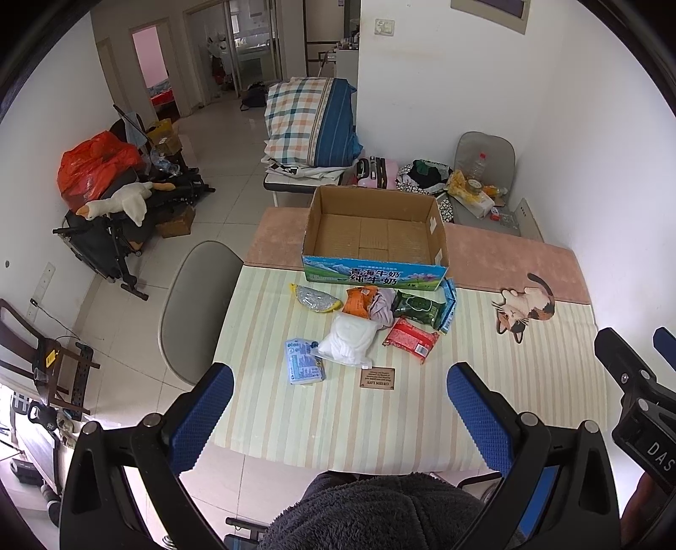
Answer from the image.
Checking: how far is the surface at (339, 182) from my camera right now in m?
1.326 m
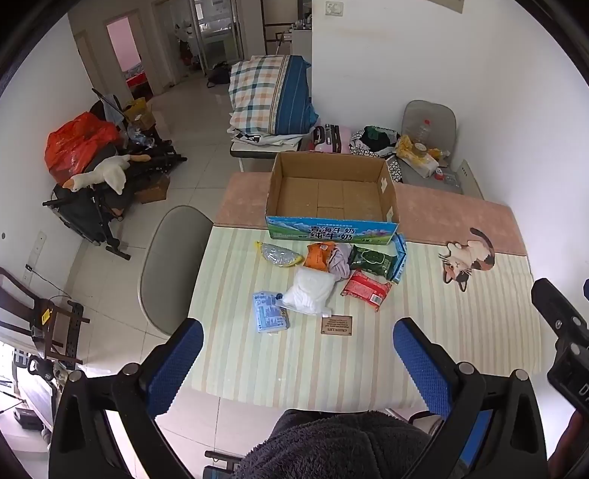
Checking: how far is the surface at (268, 198) from my camera right now in m?
0.576 m
